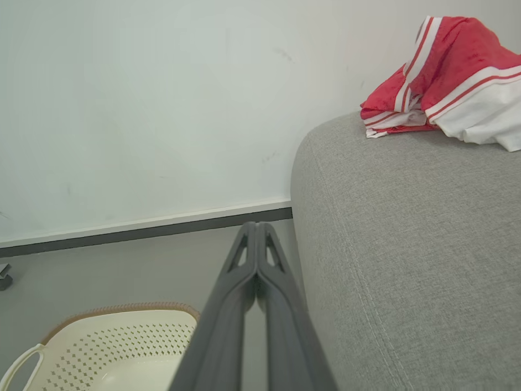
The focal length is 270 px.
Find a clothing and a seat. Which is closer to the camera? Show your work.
Clothing: pixel (454, 87), depth ≈ 27.6 cm
Seat: pixel (449, 259), depth ≈ 20.4 cm
Comparison: 20.4 < 27.6
Closer: seat
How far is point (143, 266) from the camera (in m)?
0.775
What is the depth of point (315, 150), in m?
0.426
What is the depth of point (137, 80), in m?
0.583
